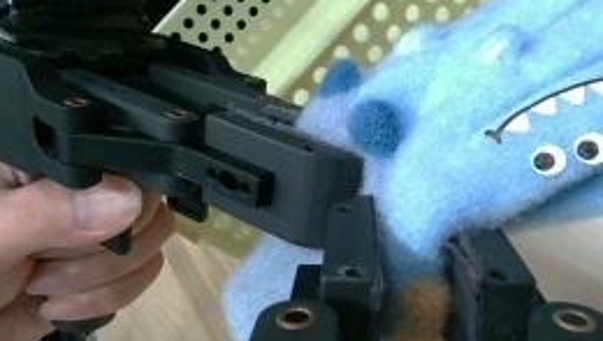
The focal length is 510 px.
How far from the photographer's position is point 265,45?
0.454 meters

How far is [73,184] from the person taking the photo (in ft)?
0.447

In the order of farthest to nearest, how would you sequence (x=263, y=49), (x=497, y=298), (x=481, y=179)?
1. (x=263, y=49)
2. (x=481, y=179)
3. (x=497, y=298)

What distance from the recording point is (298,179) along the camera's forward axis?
11.7cm

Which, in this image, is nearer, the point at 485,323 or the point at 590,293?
the point at 485,323

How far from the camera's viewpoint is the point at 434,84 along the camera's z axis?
4.75 inches

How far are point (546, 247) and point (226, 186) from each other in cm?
15.3

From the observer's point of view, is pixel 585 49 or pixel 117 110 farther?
pixel 117 110

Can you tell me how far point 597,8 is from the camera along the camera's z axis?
4.20 inches

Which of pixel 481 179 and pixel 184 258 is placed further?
pixel 184 258

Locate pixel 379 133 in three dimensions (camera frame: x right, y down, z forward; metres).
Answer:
(0.019, -0.009, 0.121)

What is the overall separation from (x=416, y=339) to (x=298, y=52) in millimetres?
374

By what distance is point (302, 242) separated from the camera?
0.395 ft

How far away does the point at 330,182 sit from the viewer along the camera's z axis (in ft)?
0.382

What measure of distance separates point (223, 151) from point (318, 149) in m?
0.025

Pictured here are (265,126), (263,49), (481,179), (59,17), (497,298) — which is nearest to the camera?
(497,298)

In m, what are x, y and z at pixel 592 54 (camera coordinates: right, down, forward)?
(0.062, -0.025, 0.102)

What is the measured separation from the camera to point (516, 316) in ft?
0.213

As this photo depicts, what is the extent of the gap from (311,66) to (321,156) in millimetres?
143

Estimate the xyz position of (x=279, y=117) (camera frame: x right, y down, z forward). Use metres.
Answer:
(-0.006, -0.015, 0.146)

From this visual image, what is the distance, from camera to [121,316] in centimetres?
38.1

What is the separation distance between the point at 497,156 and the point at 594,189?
0.020 metres

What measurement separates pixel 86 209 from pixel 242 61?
0.323 metres
